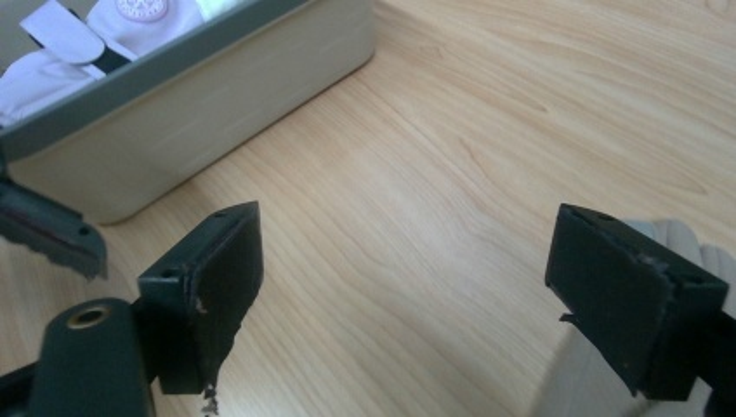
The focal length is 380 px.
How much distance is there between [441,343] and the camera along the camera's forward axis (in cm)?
18.1

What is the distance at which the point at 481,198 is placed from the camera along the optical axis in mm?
220

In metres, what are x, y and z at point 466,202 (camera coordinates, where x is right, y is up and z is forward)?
(0.058, 0.004, 0.221)

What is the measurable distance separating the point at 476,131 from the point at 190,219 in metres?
0.194

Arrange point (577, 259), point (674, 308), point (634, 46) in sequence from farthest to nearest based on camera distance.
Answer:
point (634, 46) → point (577, 259) → point (674, 308)

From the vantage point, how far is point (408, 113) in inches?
10.42

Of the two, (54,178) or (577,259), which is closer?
(577,259)

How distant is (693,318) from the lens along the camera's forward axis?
65 mm

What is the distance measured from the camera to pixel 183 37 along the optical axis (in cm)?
19.0

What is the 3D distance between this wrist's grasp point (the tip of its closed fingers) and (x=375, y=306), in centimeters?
9.2

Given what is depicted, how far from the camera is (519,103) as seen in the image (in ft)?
0.844

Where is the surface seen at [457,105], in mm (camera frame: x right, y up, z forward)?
(64, 73, 263)

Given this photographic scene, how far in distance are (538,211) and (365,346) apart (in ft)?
0.398

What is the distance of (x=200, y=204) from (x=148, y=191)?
0.032 meters

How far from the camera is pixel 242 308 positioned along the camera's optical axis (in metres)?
0.084

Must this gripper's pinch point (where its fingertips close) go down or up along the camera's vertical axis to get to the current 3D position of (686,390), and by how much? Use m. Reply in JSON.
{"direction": "down", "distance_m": 0.025}

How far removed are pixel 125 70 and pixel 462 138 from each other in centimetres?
19.2

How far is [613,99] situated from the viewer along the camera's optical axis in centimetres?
24.9

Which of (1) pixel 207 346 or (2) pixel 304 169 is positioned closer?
(1) pixel 207 346

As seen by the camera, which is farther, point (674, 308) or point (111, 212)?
point (111, 212)

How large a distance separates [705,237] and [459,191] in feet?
0.414

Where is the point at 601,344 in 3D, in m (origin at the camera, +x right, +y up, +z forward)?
(0.051, -0.029, 0.080)

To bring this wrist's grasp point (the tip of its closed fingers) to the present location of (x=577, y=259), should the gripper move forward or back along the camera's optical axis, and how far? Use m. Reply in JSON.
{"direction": "back", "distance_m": 0.025}

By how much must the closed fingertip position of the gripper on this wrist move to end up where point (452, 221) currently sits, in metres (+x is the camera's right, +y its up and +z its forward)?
(0.040, 0.001, 0.102)

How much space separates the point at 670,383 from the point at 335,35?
252 millimetres

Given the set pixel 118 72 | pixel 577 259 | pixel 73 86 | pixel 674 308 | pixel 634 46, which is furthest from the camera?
pixel 634 46

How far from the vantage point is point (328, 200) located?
0.233 meters
